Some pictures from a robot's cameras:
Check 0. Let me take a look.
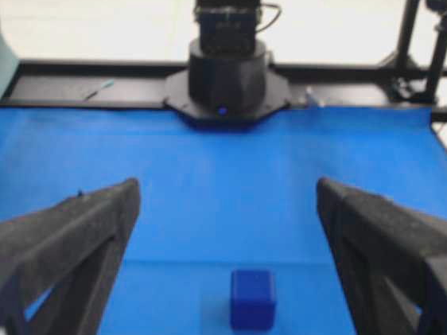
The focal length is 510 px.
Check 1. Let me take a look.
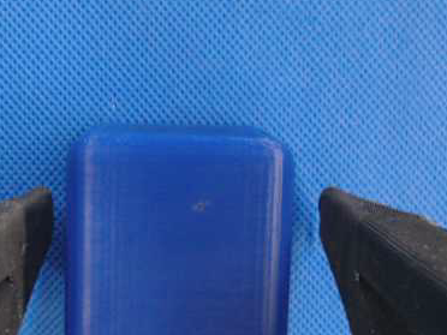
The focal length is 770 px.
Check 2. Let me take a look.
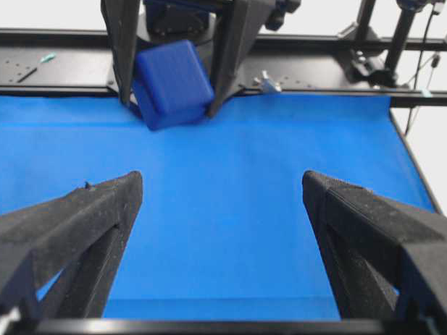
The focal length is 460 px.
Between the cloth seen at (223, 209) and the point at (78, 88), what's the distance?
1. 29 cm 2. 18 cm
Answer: 1
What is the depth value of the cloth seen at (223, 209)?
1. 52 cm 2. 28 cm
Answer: 1
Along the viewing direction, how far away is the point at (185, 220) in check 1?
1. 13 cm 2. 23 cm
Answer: 1
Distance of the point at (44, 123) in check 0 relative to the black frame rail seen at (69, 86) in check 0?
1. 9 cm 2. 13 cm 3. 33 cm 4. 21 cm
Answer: 2
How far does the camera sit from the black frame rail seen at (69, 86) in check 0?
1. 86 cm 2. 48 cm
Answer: 1
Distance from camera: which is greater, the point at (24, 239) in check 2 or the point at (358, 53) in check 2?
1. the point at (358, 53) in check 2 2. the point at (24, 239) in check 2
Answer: 1
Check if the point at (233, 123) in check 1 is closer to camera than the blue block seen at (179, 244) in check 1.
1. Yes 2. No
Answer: 2
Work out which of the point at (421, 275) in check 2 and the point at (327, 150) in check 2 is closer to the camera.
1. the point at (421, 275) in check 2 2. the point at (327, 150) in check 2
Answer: 1
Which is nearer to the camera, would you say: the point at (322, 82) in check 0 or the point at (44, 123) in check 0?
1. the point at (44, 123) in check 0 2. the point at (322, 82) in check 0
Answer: 1
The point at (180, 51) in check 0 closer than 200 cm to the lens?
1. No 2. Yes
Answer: 1
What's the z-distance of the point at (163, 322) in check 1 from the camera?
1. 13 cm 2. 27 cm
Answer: 1
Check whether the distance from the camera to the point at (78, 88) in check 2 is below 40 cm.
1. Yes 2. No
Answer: 2
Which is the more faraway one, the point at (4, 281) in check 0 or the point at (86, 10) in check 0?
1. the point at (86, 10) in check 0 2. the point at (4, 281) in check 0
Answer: 1
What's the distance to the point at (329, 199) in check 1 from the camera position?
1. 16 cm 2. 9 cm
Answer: 1
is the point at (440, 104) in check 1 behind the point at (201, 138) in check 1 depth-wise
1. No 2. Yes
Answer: 2
